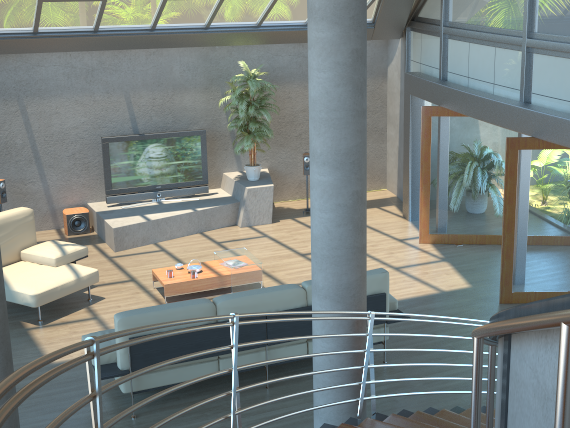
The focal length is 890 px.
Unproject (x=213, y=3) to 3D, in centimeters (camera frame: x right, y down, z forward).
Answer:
(-95, -281, 1194)

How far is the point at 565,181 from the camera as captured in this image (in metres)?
9.81

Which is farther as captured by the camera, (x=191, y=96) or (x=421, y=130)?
(x=191, y=96)

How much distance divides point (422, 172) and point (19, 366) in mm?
5961

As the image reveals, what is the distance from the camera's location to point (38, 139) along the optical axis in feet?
43.8

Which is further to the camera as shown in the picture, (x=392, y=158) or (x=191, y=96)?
(x=392, y=158)

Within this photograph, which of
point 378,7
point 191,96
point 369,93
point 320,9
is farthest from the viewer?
point 369,93

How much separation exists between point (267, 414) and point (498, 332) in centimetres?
545

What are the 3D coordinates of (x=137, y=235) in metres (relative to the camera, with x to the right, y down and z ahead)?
(-2.06, 0.30, 12.72)

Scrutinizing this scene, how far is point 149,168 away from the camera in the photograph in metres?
13.7

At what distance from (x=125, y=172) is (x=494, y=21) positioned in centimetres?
593

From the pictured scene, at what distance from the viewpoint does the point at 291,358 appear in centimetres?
509

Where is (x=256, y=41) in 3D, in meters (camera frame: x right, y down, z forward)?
(-0.42, -2.56, 13.22)

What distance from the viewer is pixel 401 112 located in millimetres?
14635

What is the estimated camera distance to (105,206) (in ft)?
44.7

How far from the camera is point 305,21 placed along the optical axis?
1307cm

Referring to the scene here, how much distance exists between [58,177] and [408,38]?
19.1 ft

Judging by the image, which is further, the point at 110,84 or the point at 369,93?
the point at 369,93

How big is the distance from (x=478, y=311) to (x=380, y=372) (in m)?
1.97

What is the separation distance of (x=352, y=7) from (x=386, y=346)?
4.59m

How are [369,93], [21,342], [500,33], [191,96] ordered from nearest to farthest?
[21,342] → [500,33] → [191,96] → [369,93]

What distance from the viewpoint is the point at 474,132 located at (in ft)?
39.6

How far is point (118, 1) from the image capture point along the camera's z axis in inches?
449
